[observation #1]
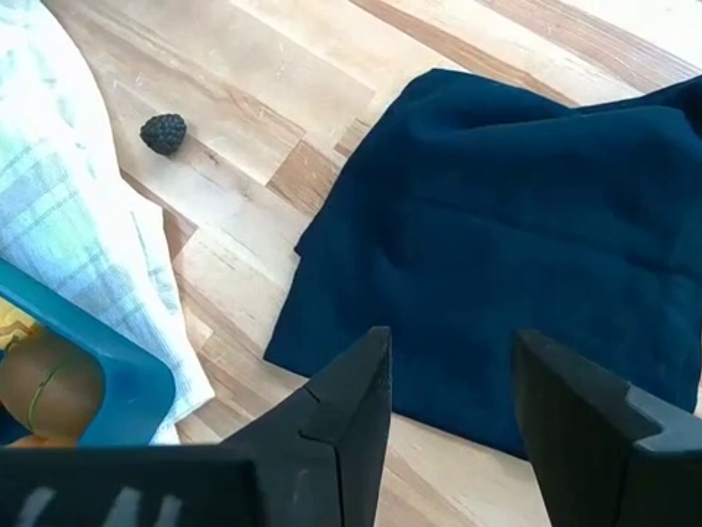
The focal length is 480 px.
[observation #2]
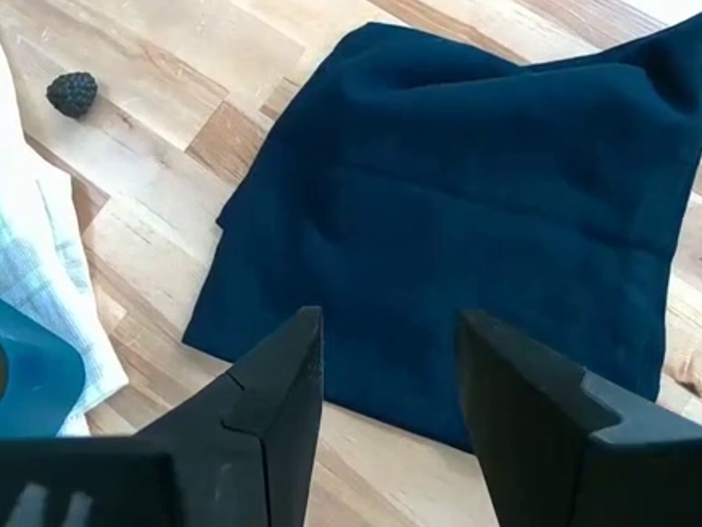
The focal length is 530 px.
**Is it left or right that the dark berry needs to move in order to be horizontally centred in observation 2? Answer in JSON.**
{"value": "right"}

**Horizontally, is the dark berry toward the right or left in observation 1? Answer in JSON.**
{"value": "left"}

